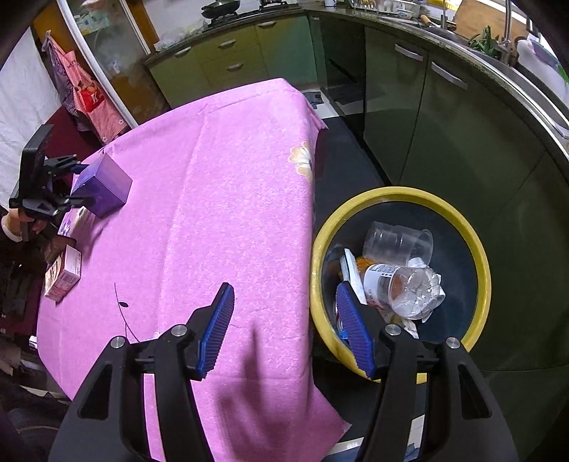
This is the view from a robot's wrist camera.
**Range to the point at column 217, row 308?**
9.5 centimetres

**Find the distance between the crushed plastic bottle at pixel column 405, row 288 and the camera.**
19.8 centimetres

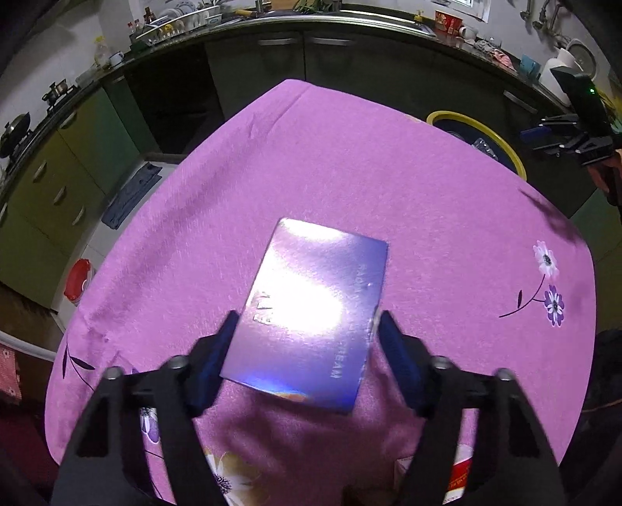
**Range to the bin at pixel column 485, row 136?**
38.0 centimetres

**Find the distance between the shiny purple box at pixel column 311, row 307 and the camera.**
9.2 centimetres

